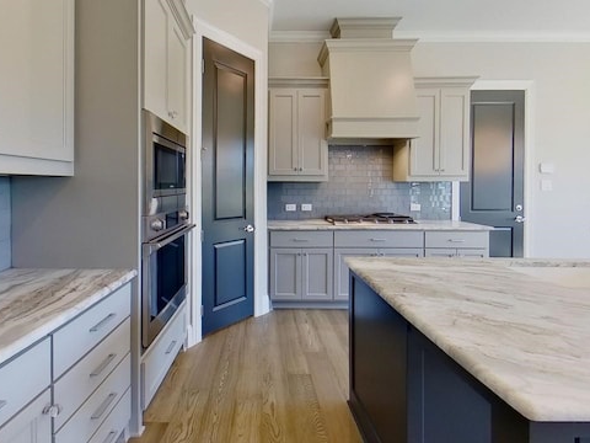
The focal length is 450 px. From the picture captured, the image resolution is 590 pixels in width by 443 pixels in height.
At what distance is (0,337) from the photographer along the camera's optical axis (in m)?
1.07

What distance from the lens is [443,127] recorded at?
16.1 ft

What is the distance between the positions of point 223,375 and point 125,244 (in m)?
1.30

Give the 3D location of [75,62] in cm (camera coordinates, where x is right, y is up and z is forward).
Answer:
(-101, 73, 200)

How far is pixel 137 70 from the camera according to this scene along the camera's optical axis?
79.5 inches

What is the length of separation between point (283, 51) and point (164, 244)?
3.54m

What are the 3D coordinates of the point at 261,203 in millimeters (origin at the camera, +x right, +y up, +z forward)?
(-319, 166, 4187)

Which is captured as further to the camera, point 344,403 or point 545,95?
point 545,95

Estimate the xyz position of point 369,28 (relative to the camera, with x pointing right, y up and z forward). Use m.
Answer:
(0.78, 2.04, 4.87)

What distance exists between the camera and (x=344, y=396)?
2689 mm

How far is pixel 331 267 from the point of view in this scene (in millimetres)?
4628

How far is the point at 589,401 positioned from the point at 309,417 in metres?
1.86

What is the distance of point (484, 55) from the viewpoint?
5402mm

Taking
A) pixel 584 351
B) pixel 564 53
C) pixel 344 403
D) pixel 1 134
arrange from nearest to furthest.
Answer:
pixel 584 351 < pixel 1 134 < pixel 344 403 < pixel 564 53

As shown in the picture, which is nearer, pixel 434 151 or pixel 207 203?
pixel 207 203

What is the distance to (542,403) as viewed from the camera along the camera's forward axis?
770mm

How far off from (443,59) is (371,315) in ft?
14.0

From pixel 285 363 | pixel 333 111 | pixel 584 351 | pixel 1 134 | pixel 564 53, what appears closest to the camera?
pixel 584 351

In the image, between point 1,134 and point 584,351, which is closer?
point 584,351

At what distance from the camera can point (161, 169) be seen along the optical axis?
2.38 m

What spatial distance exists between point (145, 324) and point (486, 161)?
4.49 metres

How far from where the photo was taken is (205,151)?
11.7 ft

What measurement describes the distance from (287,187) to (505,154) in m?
2.53
